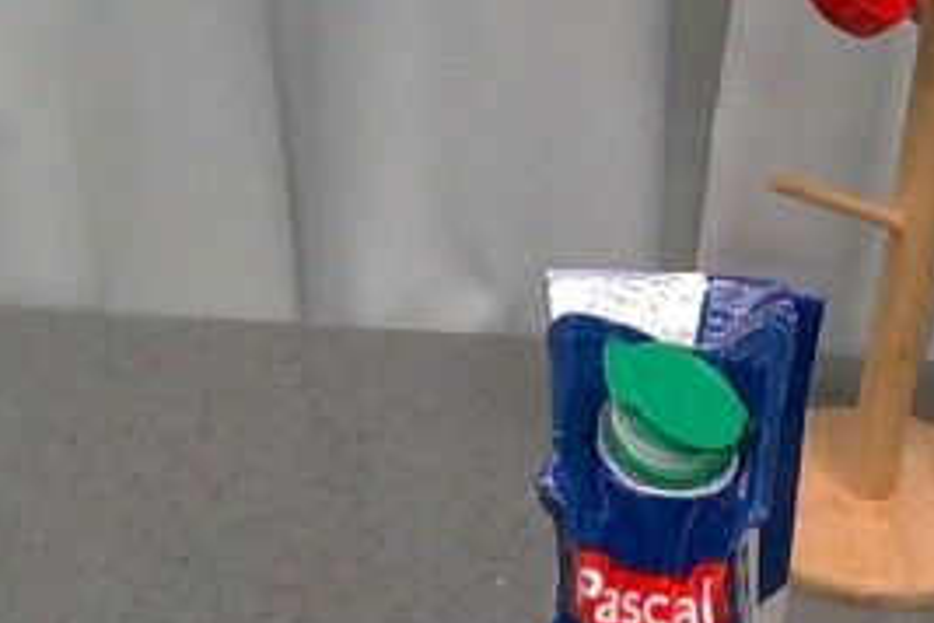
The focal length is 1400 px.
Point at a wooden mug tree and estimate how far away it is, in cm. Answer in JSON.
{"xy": [911, 516], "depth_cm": 58.6}
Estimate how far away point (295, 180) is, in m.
0.687
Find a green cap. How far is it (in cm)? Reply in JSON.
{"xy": [673, 428], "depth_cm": 29.4}
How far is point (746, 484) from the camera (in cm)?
29.8
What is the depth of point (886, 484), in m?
0.591
